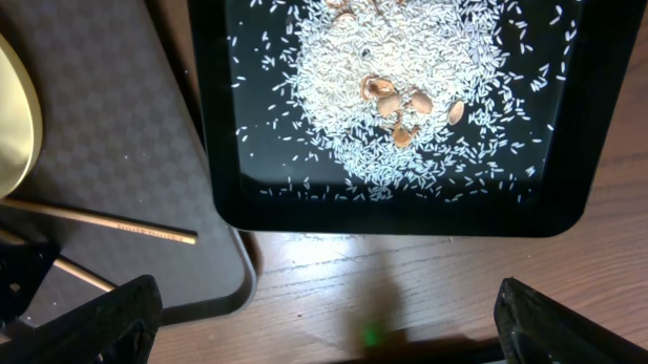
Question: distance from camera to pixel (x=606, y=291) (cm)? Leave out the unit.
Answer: 31.1

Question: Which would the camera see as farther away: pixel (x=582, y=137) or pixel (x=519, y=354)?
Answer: pixel (x=582, y=137)

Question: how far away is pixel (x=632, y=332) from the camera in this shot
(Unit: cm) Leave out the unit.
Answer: 32.6

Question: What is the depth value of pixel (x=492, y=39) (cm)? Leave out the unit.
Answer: 23.8

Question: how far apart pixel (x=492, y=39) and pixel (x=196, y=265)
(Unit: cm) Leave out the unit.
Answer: 31.4

